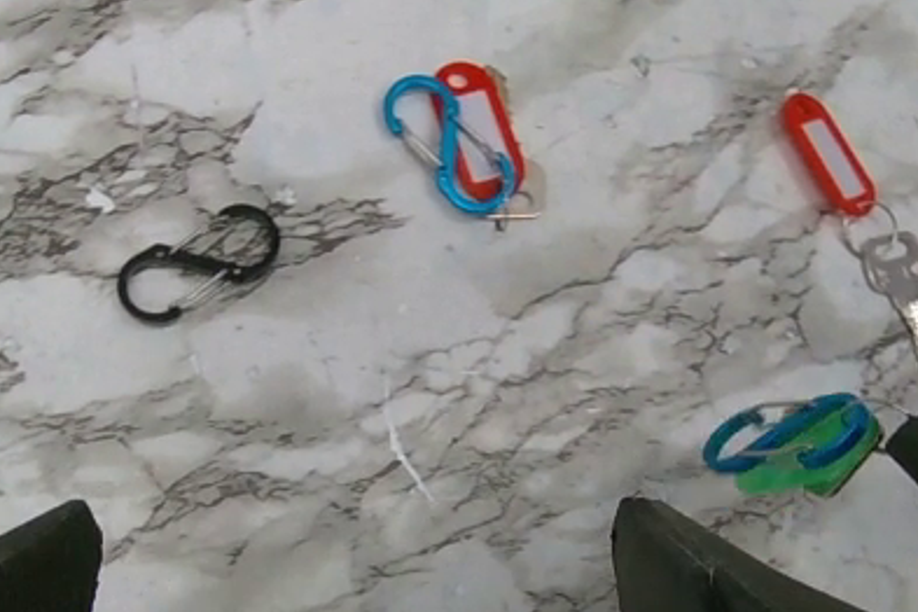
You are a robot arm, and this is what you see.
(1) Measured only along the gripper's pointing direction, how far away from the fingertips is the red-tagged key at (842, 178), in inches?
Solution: About 7.1 in along the axis.
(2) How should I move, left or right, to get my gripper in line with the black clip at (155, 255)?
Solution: Should be left.
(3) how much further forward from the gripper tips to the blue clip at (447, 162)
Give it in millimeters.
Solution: Still 161 mm.
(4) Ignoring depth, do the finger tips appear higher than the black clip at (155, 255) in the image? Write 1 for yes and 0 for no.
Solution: 0.
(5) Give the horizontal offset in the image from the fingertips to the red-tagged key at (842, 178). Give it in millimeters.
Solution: Close to 161 mm to the right.
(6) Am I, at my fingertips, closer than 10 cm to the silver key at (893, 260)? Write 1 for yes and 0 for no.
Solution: 0
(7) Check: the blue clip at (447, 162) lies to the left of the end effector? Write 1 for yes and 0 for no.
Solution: 0
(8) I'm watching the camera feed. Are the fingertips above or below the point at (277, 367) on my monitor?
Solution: In the photo, the fingertips are below the point at (277, 367).
